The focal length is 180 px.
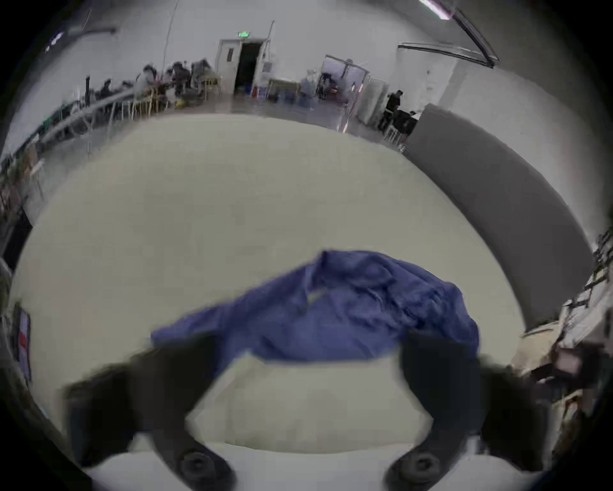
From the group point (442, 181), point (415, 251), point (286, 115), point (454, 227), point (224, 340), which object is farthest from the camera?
point (286, 115)

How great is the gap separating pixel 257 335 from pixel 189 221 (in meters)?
0.26

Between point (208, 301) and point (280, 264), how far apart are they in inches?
5.20

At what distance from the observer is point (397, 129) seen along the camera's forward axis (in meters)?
4.22

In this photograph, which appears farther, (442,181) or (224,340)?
(442,181)

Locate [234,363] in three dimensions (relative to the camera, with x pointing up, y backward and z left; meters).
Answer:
(-0.151, -0.191, 0.094)

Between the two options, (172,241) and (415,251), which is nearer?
(172,241)

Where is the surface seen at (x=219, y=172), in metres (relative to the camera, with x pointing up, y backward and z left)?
(0.201, -0.435, 0.238)

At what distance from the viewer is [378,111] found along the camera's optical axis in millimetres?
4982

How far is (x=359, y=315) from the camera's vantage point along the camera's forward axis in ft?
0.87

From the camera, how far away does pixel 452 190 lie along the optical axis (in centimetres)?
84.7

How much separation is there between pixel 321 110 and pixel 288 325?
6.79m

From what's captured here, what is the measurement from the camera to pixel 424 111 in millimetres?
936

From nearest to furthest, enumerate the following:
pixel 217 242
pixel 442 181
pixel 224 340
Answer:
pixel 224 340, pixel 217 242, pixel 442 181

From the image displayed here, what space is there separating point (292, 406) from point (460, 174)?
1.28 meters

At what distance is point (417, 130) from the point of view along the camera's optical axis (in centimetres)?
103.8

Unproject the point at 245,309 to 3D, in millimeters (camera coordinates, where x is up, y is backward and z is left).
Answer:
(-89, -236, 86)

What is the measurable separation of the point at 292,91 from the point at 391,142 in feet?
11.76

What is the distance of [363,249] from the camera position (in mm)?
381

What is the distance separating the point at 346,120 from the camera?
5.01m

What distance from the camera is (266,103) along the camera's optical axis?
4.12 metres

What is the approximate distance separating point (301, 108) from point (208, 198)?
5.80 metres

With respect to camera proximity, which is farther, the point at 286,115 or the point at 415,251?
the point at 286,115
